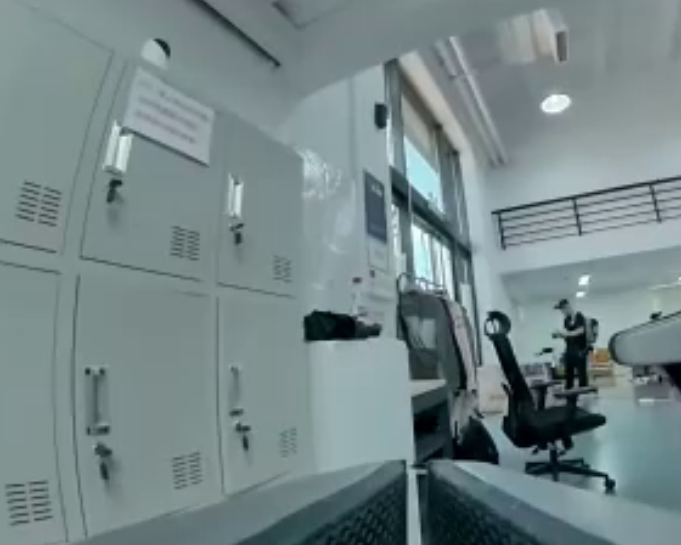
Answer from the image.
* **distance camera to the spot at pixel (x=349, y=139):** 2.45 m
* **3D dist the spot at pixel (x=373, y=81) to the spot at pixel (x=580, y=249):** 4.07 m
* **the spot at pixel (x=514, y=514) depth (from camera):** 0.06 m
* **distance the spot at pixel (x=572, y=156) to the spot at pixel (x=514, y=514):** 6.62 m
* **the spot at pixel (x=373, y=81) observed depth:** 2.94 m
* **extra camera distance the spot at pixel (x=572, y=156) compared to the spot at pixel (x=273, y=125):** 3.33 m
